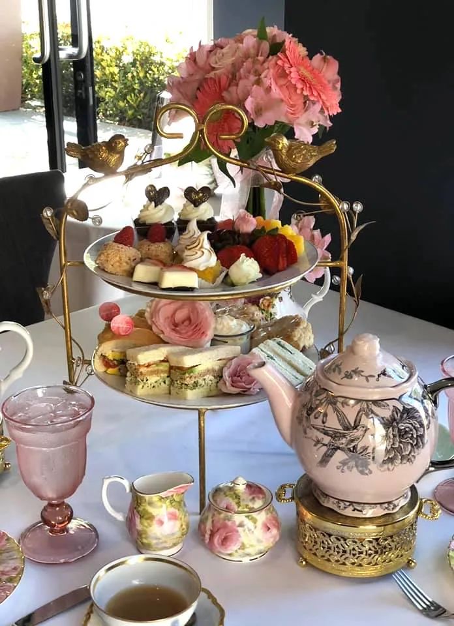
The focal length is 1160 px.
Tell me how far into the scene the teapot lid @ [366, 372] sits, measured from the camera. [mm] Roughly is fine. Digits only.
1136
Tell me how far into the scene the tiered dessert stand @ [211, 295] sits, measured from the camera. [mm] Roughly is fine. Digits only.
1191
Tell me how far into the scene the floral cream jug @ [154, 510] sits, measured from the camera. [mm] Roughly is fine. Digits only.
1180
Tell me how far into the scene the floral sugar bowl @ [239, 521] sits, measured from the camera. [mm] Roughly is fine. Digits only.
1177
Tell me how far into the scene the pink flower bouquet @ [257, 89] sits, measured from the camera. [mm] Roughly is fine. Digits only.
1332
